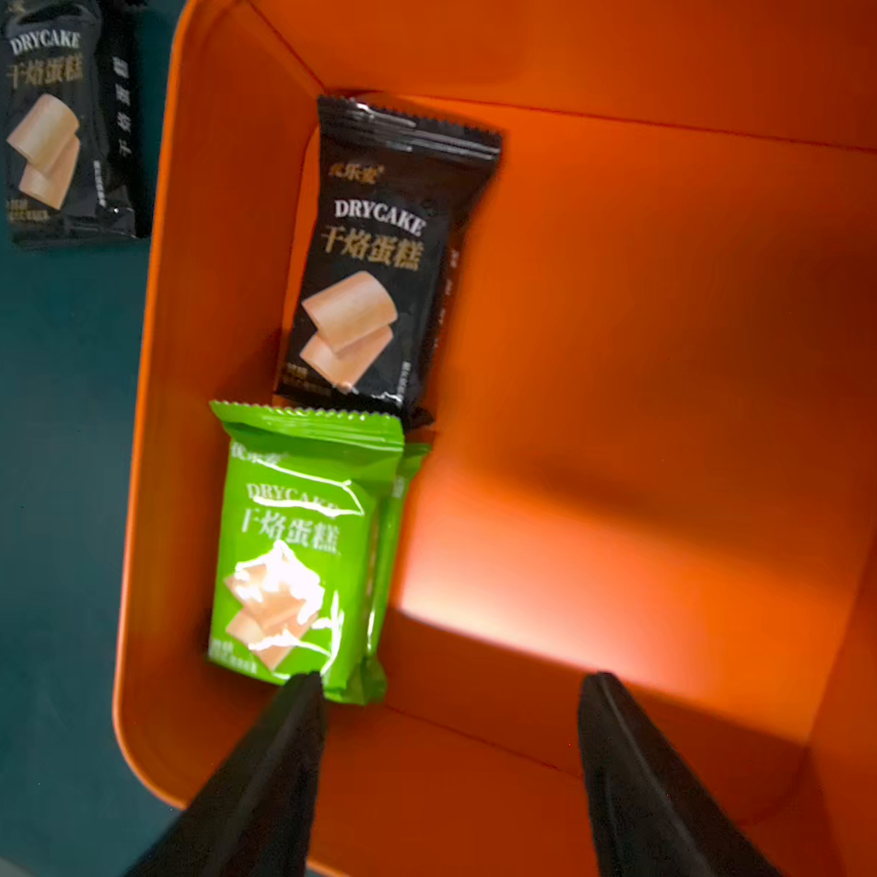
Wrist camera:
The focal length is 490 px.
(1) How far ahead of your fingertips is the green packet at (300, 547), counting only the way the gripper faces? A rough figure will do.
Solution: 5 centimetres
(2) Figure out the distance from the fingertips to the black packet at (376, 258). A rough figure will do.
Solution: 11 centimetres
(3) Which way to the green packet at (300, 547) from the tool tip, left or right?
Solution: left
